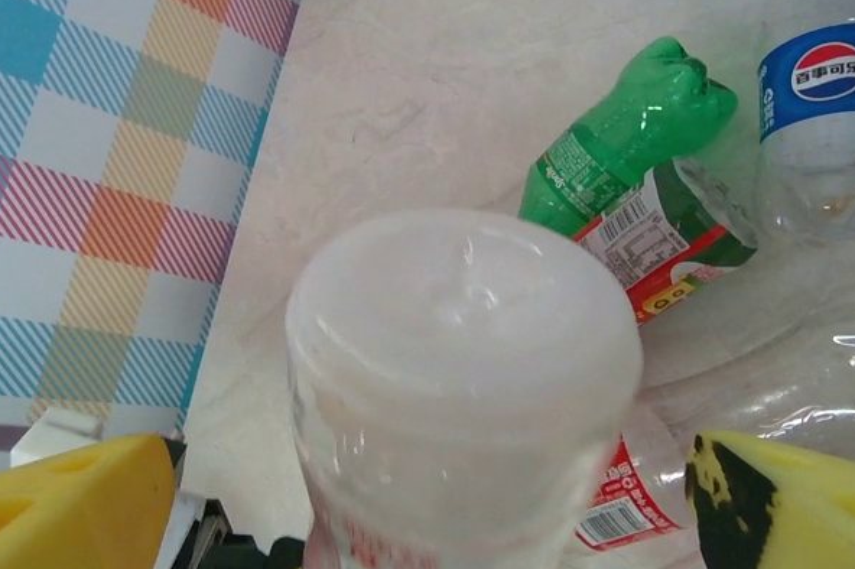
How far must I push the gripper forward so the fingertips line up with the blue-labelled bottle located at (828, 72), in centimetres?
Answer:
That'd be 17.7 cm.
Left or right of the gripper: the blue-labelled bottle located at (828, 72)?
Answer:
The blue-labelled bottle located at (828, 72)? right.
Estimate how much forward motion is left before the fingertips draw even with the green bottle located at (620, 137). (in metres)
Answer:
Close to 0.232 m.
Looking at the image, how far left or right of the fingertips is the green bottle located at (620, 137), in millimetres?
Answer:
Around 106 mm to the right.
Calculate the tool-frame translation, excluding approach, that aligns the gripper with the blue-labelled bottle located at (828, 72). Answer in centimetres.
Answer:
Move 17.0 cm to the right and 3.4 cm up.
